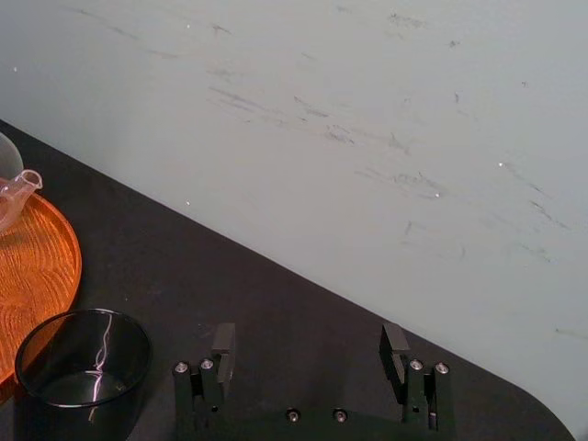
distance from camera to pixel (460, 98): 0.329 m
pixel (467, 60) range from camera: 0.317 m
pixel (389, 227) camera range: 0.393 m
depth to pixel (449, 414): 0.137 m
